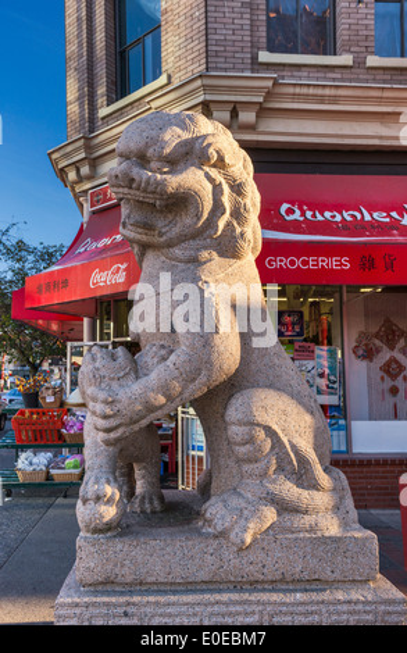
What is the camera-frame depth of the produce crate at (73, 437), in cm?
694.1
